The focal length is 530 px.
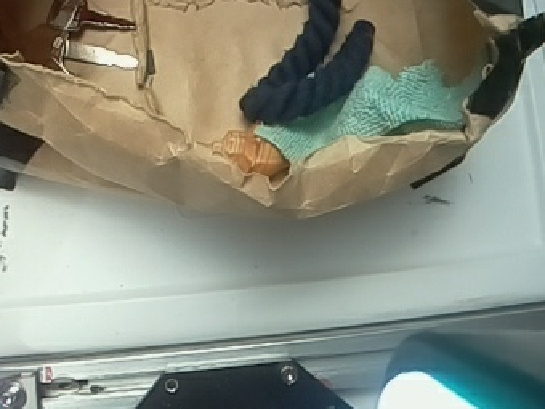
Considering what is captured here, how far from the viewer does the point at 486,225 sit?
0.317m

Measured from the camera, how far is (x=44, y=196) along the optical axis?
278 mm

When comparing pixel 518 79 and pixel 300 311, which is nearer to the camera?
pixel 518 79

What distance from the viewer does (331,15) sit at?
0.962ft

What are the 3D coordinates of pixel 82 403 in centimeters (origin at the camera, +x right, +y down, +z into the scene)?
(-10.1, 10.9, 27.5)

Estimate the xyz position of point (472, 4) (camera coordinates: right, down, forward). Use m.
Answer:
(0.074, -0.074, 0.206)

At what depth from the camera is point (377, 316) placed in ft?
0.993

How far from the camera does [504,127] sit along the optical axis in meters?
0.324

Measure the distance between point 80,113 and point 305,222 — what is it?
0.157 meters

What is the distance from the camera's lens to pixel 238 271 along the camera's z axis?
0.959 feet

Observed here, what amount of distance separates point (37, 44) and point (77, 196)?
91 mm

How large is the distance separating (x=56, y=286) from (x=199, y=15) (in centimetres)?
17.4

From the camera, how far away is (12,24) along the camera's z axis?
27.8 cm

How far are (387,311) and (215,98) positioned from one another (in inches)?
5.93

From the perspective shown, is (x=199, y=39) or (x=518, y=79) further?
(x=199, y=39)

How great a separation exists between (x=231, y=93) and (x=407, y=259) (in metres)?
0.134

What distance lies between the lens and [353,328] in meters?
0.302

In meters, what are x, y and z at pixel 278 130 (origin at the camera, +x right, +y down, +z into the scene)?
(0.003, -0.037, 0.272)

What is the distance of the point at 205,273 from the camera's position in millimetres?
290

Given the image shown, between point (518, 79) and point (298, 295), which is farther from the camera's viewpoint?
point (298, 295)

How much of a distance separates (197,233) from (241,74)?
0.093 metres
